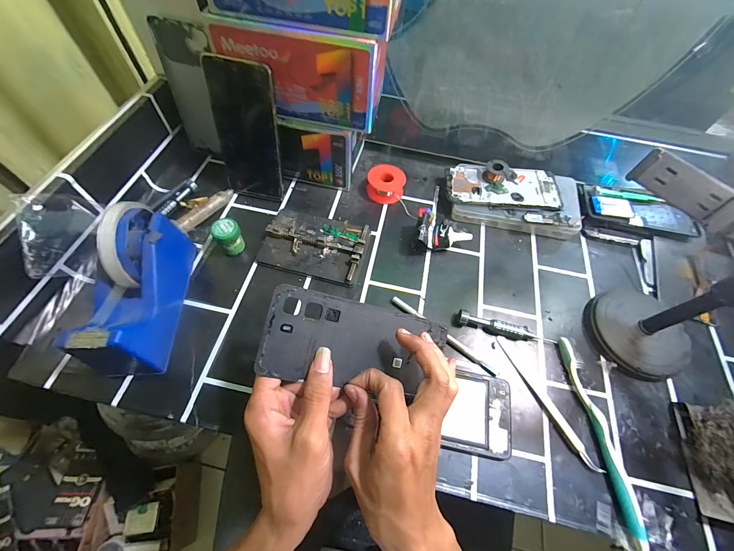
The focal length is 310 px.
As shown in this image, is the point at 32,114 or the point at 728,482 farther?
the point at 32,114

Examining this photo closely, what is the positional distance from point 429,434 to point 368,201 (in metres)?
0.32

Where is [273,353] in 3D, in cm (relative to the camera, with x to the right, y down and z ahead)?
(-7.3, 6.1, 24.2)

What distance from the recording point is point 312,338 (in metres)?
0.25

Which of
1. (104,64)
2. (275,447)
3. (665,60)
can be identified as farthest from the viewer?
(104,64)

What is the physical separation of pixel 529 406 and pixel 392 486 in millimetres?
187

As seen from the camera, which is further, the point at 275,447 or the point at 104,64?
the point at 104,64

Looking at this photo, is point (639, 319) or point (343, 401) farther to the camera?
point (639, 319)

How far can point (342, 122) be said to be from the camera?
14.56 inches

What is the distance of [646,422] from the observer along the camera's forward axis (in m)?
0.32

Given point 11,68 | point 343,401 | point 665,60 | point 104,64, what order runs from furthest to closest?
point 104,64, point 11,68, point 665,60, point 343,401

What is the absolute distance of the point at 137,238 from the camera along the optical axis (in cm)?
30.9

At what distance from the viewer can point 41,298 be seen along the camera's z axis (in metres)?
0.33

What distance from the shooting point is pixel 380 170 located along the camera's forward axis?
1.443 ft

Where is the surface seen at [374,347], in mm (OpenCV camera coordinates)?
(6, 63, 272)

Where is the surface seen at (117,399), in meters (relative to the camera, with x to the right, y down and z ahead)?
(-0.243, 0.121, 0.303)

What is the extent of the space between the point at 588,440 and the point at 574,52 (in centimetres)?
41.5

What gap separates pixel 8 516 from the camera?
0.71 m

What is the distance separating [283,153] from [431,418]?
39.3 centimetres

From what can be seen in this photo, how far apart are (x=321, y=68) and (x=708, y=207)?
0.37 meters

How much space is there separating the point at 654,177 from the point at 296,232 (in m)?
0.36

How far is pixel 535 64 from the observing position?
1.200 ft

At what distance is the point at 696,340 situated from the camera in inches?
14.37
